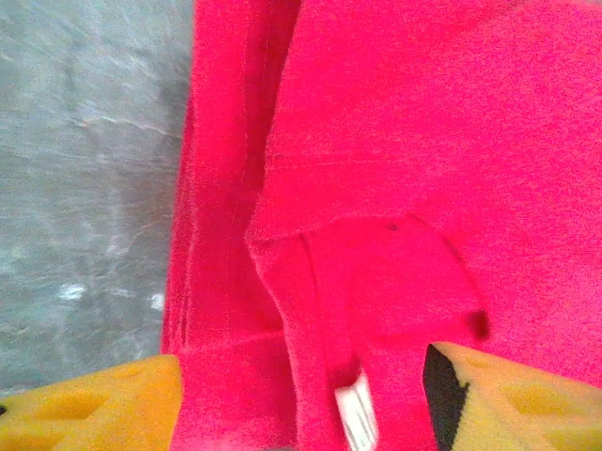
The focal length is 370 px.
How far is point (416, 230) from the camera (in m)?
0.14
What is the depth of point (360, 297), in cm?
13.3
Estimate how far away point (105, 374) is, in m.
0.08
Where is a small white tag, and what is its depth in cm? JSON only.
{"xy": [354, 399], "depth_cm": 13.0}
